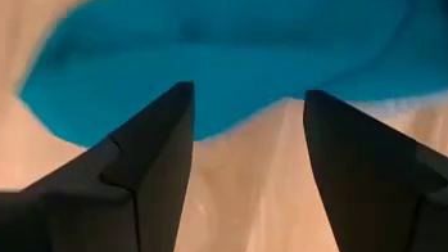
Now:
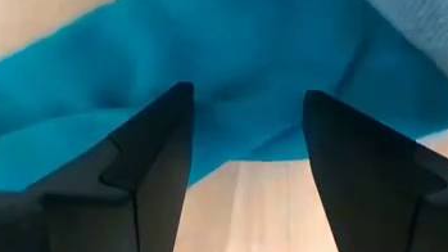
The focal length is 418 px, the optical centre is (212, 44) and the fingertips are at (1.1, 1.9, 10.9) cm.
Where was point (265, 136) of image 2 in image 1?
[317, 79]
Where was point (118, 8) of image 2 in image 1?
out of view
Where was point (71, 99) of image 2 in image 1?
[156, 31]
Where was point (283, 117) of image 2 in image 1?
[334, 65]
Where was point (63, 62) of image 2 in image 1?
out of view
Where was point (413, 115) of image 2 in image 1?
[445, 69]
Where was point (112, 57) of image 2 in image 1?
[192, 1]
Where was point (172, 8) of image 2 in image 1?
out of view
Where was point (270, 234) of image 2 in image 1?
[304, 175]
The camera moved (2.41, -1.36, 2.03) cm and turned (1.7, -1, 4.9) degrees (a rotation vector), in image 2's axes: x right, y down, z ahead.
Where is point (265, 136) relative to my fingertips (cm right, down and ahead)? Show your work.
Match in image 1: (317, 79)
Lens distortion: small
Without the rotation = (317, 79) rotated by (-1.7, 1, -4.9) degrees = (328, 82)
Parallax in x = 328 - 265 = 63 px
Pixels from centre = 328 - 212 = 116 px
Depth = (focal length · move right - pixels from centre · move ahead) / parallax = (418 · 2.41 - 116 · 2.03) / 63 = (1007.38 - 235.48) / 63 = 771.9 / 63 = 12.3 cm
Right of the camera = (x - centre x) · depth / focal length = (265 - 212) · 12.3 / 418 = 1.6 cm
Down from the camera = (y - centre y) · depth / focal length = (136 - 44) · 12.3 / 418 = 2.7 cm
Offset = (right, down, depth) - fingertips = (1.6, 2.7, 12.3) - (1.1, 1.9, 10.9) = (0.5, 0.8, 1.4) cm
Would the fingertips close on that exact spot? maybe
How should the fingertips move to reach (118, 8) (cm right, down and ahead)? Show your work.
Match in image 1: out of view, so can't triangulate
Estimated depth ≈ 11.6 cm
Right of the camera = (x - centre x) · depth / focal length = (118 - 212) · 11.6 / 418 = -2.6 cm
Down from the camera = (y - centre y) · depth / focal length = (8 - 44) · 11.6 / 418 = -1.0 cm
Offset = (right, down, depth) - fingertips = (-2.6, -1.0, 11.6) - (1.1, 1.9, 10.9) = (-3.7, -2.9, 0.7) cm
Would the fingertips close on that exact spot? no
